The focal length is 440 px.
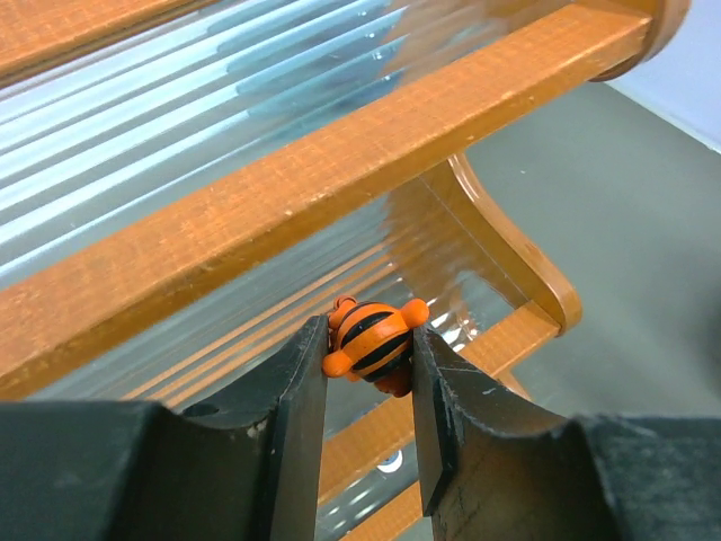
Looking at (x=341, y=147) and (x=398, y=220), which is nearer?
(x=341, y=147)

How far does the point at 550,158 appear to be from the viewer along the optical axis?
45.6cm

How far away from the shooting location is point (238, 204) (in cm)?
9.2

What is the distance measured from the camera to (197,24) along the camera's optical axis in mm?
128

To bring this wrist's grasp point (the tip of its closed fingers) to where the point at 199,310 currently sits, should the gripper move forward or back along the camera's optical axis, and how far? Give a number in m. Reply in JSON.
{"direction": "forward", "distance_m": 0.081}

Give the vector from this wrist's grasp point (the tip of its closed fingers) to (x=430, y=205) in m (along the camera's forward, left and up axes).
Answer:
(0.107, -0.037, 0.057)

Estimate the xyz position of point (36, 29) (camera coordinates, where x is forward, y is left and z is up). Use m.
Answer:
(0.118, 0.089, 0.065)

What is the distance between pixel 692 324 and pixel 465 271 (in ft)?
0.860

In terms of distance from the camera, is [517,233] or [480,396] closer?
[480,396]

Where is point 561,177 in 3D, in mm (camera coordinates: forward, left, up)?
(446, -199, 95)

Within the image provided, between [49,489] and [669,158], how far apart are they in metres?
0.559

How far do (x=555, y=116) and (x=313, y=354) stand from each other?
47.5 centimetres

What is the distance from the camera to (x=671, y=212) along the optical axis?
0.425 metres

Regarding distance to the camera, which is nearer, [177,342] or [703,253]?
[177,342]

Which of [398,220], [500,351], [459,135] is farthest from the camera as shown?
[398,220]

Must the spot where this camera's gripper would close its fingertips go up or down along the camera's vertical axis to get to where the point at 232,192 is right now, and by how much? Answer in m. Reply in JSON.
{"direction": "up", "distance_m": 0.036}

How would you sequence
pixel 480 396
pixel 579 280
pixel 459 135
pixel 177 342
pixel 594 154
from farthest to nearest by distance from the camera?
pixel 594 154 > pixel 579 280 > pixel 177 342 > pixel 459 135 > pixel 480 396

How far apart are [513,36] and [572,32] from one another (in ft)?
0.047

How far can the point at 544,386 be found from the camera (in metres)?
0.357

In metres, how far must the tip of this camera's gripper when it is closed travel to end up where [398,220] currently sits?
0.124

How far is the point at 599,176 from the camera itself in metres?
0.446

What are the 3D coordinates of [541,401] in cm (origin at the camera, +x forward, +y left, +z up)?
(35.1, -14.1, -10.5)

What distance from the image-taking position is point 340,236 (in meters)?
0.252

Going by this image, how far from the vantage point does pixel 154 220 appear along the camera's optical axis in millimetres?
93

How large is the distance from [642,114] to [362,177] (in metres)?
0.518

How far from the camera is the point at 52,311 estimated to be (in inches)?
3.24
